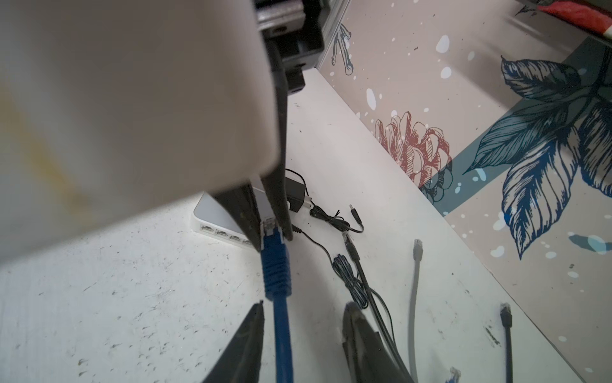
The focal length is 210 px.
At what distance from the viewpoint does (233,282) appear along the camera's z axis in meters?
0.22

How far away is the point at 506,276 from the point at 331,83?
690 mm

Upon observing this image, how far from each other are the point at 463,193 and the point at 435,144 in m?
0.13

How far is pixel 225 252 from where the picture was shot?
23.6 centimetres

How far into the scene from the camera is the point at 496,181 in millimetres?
459

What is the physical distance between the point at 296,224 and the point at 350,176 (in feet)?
0.59

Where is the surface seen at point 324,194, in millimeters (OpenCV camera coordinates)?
(34, 11, 368)

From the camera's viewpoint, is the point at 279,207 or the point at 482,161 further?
the point at 482,161

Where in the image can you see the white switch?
(212, 215)

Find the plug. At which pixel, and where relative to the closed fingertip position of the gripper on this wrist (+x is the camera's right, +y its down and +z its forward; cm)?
[274, 265], offset (-1.3, -1.6, 0.8)

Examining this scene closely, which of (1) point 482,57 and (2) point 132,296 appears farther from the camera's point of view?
(1) point 482,57

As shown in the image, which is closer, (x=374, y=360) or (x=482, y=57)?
(x=374, y=360)

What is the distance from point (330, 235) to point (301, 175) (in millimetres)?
110

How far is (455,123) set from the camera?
1.651 ft

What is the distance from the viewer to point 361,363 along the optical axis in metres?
0.07

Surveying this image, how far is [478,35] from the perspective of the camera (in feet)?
1.50

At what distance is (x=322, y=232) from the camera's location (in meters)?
0.31

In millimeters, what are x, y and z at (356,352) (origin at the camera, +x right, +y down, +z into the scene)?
(17, 52, 73)

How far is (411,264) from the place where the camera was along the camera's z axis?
0.35 m

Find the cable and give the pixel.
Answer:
(281,331)
